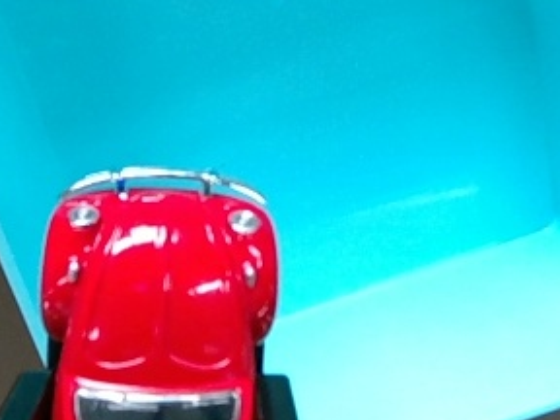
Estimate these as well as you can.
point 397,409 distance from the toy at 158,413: 0.206 metres
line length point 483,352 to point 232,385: 0.223 metres
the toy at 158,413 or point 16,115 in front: the toy at 158,413
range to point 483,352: 0.333 metres
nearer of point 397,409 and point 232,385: point 232,385
